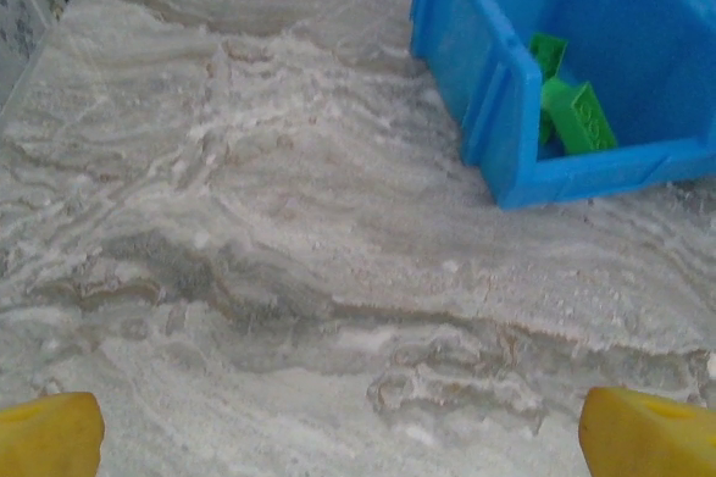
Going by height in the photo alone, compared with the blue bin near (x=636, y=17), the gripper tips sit lower.
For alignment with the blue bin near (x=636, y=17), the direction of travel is right.
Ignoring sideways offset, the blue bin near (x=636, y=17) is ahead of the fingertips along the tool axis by 30.8 centimeters.
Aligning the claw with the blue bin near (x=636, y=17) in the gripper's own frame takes 21.3 centimeters to the right and 6.8 centimeters up.
